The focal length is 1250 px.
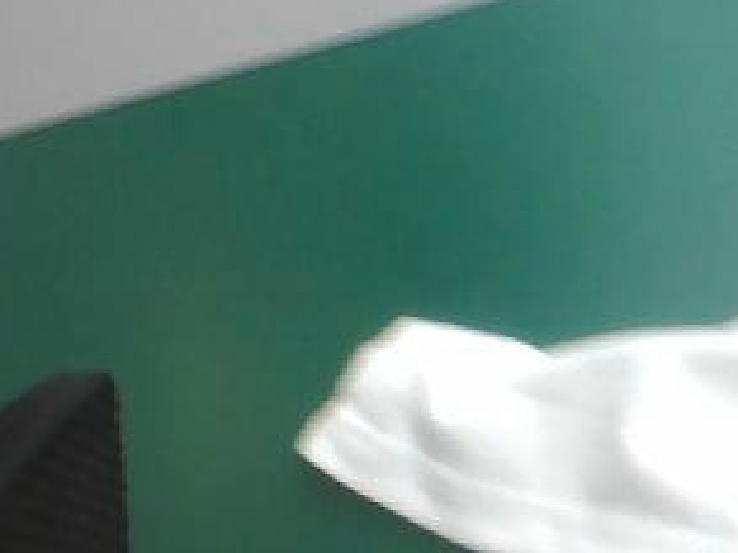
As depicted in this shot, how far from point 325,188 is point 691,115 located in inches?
5.74

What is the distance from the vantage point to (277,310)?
0.482 meters

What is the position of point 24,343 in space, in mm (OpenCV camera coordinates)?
(-134, 25, 516)

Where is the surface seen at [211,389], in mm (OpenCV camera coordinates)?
(-57, 41, 476)

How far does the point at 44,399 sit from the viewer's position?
0.371ft

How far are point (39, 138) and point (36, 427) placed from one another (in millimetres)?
477

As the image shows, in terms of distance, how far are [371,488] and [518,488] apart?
0.168 ft

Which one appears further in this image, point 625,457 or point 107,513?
point 625,457

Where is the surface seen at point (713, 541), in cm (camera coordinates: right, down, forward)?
(10.6, 8.1, 39.0)

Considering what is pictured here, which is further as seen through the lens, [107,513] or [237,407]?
[237,407]

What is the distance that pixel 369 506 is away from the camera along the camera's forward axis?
1.431ft

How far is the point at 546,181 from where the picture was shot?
46.7 cm

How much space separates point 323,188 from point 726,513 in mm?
200

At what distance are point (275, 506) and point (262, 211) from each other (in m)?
0.119

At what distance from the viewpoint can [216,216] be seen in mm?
512

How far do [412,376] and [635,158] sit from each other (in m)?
0.115

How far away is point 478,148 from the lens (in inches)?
19.05

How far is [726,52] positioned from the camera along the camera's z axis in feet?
1.525

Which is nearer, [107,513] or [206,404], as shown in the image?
[107,513]

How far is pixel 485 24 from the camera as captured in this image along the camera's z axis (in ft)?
1.677

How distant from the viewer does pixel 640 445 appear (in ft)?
1.344
